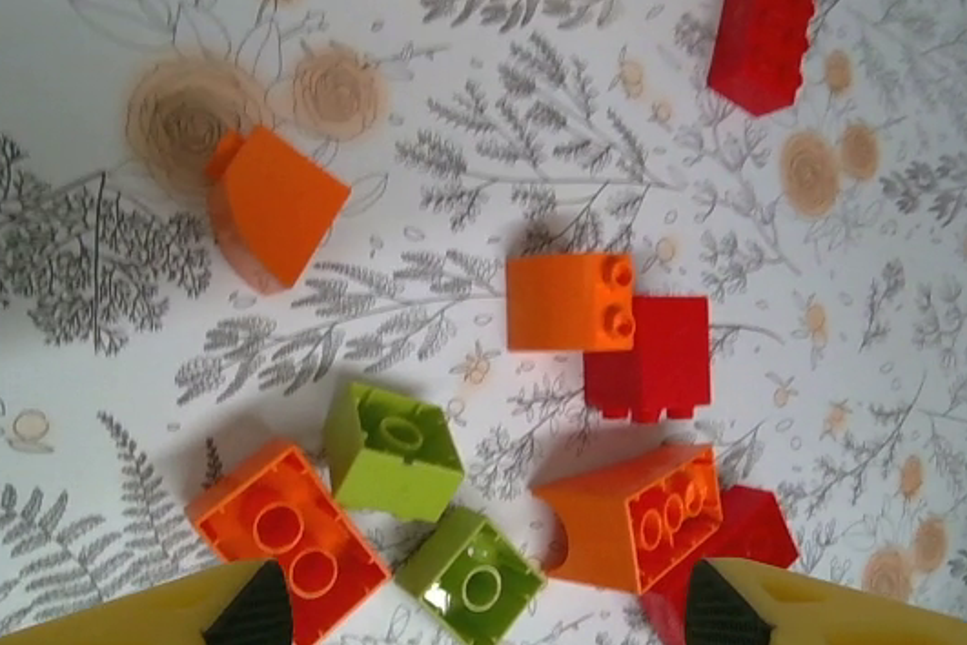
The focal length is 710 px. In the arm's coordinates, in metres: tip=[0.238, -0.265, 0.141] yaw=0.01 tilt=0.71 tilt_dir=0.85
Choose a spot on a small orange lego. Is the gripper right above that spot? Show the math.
Small orange lego: at (268, 512)
Where the gripper would land: (285, 485)
Offset right in the image ≈ -0.005 m
Offset up in the image ≈ -0.007 m
Image right, in the arm's axes = (cos(yaw), sin(yaw)) = (cos(0.01), sin(0.01)) = (1.000, 0.010)
Image up, in the arm's axes = (-sin(yaw), cos(yaw)) = (-0.010, 1.000)
Move = offset right × image right + offset up × image up = -0.005 × (1.000, 0.010) + (-0.007) × (-0.010, 1.000) = (-0.005, -0.007) m
New position = tip + move = (0.238, -0.265) + (-0.005, -0.007) = (0.233, -0.272) m
Distance to move = √((-0.005)² + (-0.007)²) = 0.009 m
Lined up (within 0.02 m)? 0.009 < 0.02, so yes
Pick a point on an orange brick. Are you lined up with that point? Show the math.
Orange brick: at (275, 203)
Where the gripper would land: (285, 485)
Offset right in the image ≈ -0.006 m
Offset up in the image ≈ 0.072 m
Image right, in the arm's axes = (cos(yaw), sin(yaw)) = (cos(0.01), sin(0.01)) = (1.000, 0.010)
Image up, in the arm's axes = (-sin(yaw), cos(yaw)) = (-0.010, 1.000)
Move = offset right × image right + offset up × image up = -0.006 × (1.000, 0.010) + 0.072 × (-0.010, 1.000) = (-0.007, 0.072) m
New position = tip + move = (0.238, -0.265) + (-0.007, 0.072) = (0.231, -0.193) m
Distance to move = √((-0.007)² + 0.072²) = 0.072 m
Lined up (within 0.02 m)? 0.072 ≥ 0.02, so no
